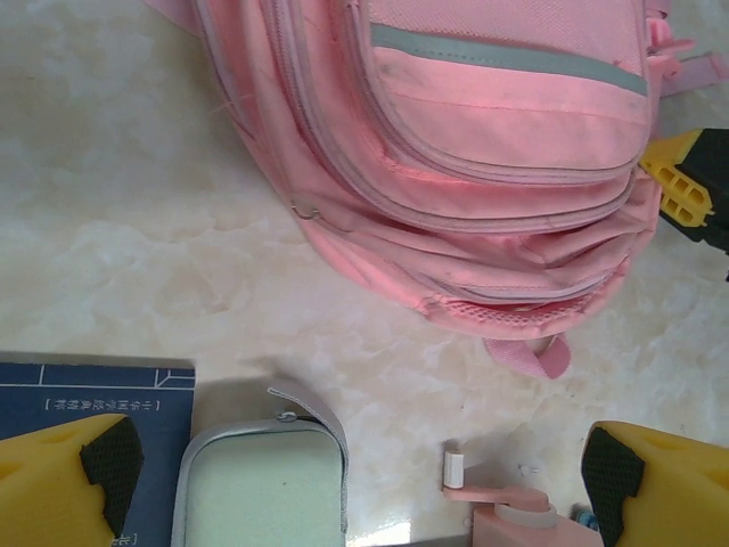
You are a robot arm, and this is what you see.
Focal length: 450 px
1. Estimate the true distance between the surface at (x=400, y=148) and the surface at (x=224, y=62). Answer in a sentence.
The distance of the surface at (x=400, y=148) from the surface at (x=224, y=62) is about 101 millimeters.
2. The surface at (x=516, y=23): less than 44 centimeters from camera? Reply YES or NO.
YES
